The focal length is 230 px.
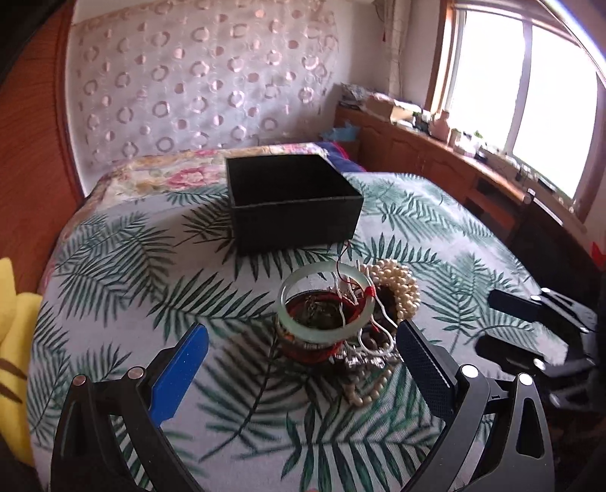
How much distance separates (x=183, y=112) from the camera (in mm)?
1443

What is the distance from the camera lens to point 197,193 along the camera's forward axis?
0.309 meters

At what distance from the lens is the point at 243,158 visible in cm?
27.1

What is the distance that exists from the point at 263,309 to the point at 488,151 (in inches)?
69.44

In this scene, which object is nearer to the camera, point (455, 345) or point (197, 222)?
point (455, 345)

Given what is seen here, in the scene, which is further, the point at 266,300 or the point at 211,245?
the point at 211,245

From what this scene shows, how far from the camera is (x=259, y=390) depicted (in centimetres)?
13.6

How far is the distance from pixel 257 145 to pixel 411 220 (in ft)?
6.482

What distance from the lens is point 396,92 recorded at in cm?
159.2

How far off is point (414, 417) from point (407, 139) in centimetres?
166.2

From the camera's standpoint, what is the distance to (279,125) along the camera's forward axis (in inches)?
73.08

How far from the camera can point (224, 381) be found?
0.137 meters

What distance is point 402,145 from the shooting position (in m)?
1.399

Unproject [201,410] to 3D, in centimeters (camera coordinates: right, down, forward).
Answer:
(-6.7, 10.0, 11.9)

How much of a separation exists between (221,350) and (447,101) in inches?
88.39

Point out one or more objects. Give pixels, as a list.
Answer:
- black box (292, 197)

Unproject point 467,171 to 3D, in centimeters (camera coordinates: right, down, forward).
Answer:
(93.4, -48.8, 101.2)

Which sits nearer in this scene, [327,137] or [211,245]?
[211,245]
